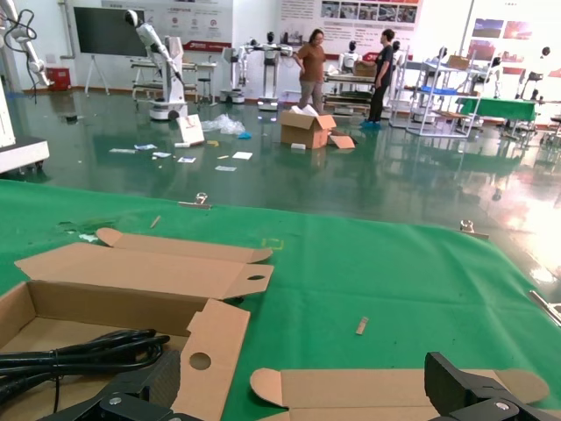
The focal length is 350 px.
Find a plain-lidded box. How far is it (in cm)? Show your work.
Pixel: (308, 131)
Edge pixels: (281, 128), (328, 132)
Size in pixels = √((328 - 281)² + (132 - 128)²) = 47 px
Actual size ≈ 59.0 cm
Distance = focal length × actual size / size in pixels = 350 × 59.0 / 47 = 439.4 cm
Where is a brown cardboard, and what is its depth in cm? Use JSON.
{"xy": [314, 394], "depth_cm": 34.4}
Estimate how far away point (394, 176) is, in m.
3.51
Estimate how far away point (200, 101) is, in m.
6.28
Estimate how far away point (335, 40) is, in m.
5.79
